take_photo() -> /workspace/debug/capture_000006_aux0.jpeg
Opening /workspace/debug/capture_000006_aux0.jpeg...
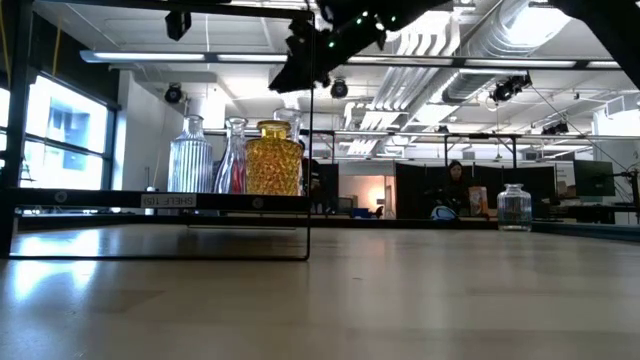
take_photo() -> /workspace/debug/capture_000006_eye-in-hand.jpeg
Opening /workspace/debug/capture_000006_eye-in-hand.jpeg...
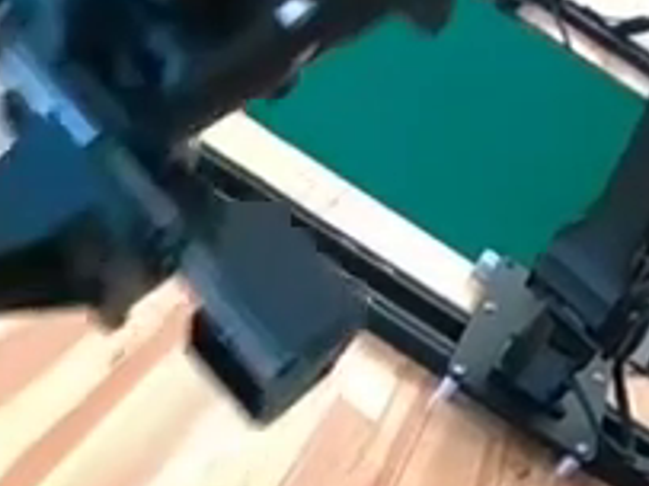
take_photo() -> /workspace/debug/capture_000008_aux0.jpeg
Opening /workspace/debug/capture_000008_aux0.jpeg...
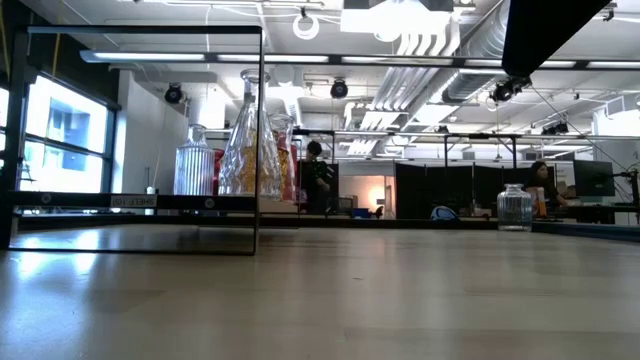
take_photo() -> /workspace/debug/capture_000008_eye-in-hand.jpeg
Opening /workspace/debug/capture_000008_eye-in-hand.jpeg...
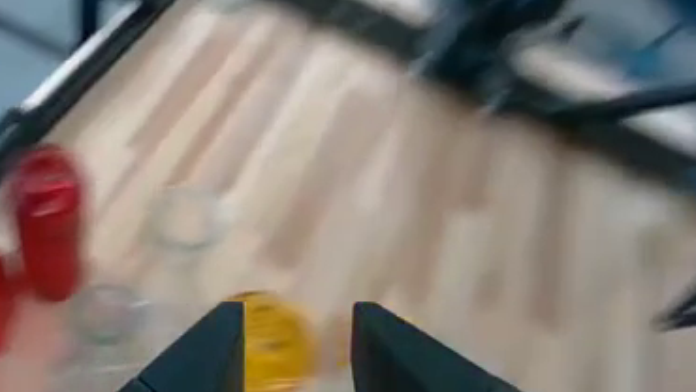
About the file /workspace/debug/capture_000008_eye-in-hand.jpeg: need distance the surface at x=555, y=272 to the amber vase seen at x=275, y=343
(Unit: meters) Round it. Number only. 0.41
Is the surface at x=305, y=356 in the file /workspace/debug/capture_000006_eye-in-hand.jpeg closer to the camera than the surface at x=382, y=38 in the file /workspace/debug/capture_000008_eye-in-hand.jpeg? yes
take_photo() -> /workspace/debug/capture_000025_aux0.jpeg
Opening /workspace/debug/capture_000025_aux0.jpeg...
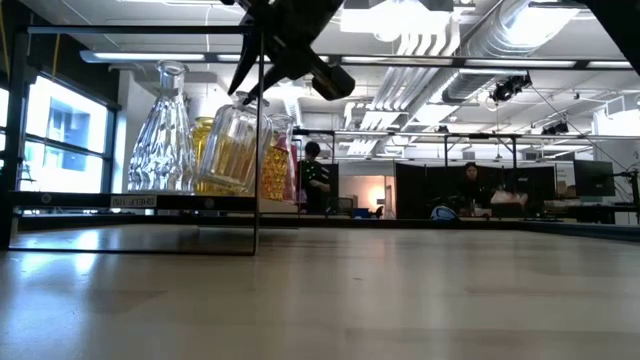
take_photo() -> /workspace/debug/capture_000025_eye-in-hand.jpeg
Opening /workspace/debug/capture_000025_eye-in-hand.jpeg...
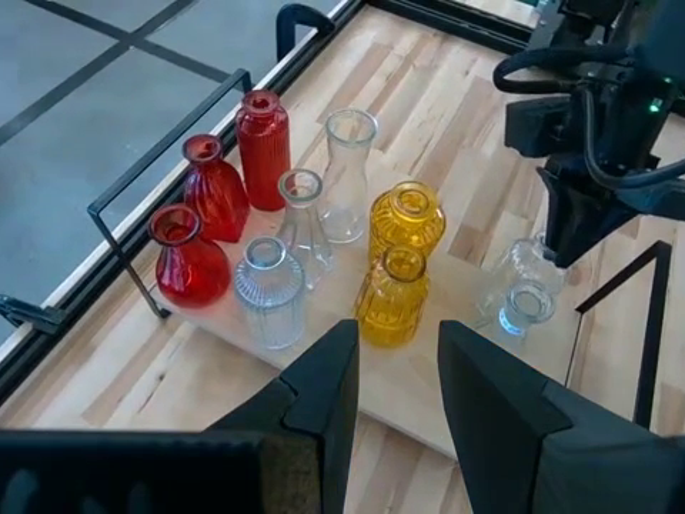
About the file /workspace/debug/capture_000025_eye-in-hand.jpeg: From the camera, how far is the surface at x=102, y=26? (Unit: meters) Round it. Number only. 2.18
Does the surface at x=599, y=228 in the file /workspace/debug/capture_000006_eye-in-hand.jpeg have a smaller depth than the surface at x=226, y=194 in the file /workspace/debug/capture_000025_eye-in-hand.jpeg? no
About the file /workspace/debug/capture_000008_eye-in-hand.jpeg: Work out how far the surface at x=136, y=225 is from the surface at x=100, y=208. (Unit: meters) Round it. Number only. 0.04
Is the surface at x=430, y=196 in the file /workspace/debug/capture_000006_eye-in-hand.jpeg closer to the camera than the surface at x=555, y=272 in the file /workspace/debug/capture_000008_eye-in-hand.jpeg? no
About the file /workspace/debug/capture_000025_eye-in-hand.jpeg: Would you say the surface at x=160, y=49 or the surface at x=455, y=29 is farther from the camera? surface at x=160, y=49
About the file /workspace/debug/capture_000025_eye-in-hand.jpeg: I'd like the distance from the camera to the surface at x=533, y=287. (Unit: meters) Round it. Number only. 0.40
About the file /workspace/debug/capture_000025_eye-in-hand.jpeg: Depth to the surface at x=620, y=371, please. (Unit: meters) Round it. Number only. 0.49
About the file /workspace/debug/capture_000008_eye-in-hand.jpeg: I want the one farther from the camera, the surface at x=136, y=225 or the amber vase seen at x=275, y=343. surface at x=136, y=225
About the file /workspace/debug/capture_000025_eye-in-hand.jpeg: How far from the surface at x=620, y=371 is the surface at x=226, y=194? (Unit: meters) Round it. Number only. 0.46
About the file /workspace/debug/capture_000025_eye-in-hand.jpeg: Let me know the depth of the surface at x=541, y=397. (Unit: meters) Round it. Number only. 0.07
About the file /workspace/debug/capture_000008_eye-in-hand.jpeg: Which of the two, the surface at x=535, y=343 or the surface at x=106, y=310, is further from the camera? surface at x=535, y=343
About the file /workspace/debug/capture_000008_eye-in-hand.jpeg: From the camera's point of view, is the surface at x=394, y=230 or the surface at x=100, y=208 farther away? surface at x=394, y=230
